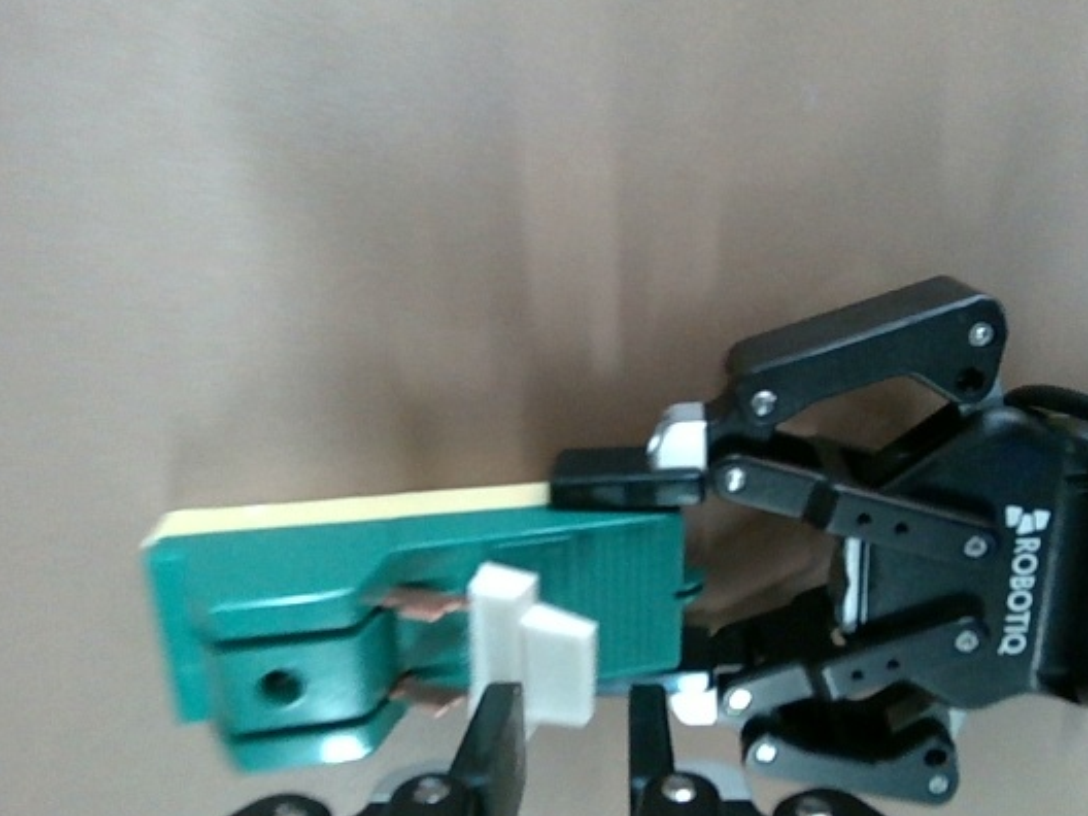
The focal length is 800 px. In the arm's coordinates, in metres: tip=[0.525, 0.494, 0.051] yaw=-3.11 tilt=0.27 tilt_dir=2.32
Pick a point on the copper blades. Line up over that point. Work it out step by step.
Copper blades: at (425, 615)
Where the gripper would land: (572, 740)
Gap right in the image ≈ -0.028 m
Gap up in the image ≈ 0.023 m
Image right, in the arm's axes = (cos(yaw), sin(yaw)) = (cos(-3.11), sin(-3.11)) = (-1.000, -0.032)
Image up, in the arm's axes = (-sin(yaw), cos(yaw)) = (0.032, -1.000)
Move = gap right × image right + gap up × image up = -0.028 × (-1.000, -0.032) + 0.023 × (0.032, -1.000) = (0.029, -0.022) m
Goal = tip + move = (0.525, 0.494) + (0.029, -0.022) = (0.554, 0.472) m
Length of the move = √(0.029² + (-0.022)²) = 0.036 m
Lined up before the move (within 0.02 m)? 0.036 ≥ 0.02, so no
